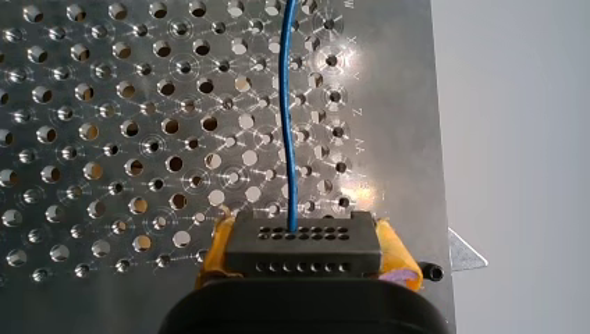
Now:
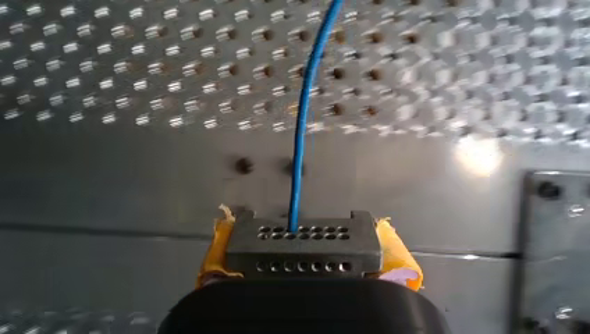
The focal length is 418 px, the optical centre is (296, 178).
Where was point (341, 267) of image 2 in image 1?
moved
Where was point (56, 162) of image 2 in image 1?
out of view
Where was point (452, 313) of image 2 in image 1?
out of view
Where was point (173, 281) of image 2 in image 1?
out of view
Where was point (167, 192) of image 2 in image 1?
out of view
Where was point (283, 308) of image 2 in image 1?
on the gripper
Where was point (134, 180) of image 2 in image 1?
out of view
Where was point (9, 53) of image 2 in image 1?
out of view
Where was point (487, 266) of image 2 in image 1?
out of view
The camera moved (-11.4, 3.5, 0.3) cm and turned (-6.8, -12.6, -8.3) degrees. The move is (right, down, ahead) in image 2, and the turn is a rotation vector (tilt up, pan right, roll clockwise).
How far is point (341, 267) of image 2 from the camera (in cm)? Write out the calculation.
Match in image 1: it moved, so can't triangulate
Estimated depth ≈ 10.8 cm
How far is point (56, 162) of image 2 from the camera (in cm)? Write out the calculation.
Match in image 1: out of view, so can't triangulate
Estimated depth ≈ 25.0 cm
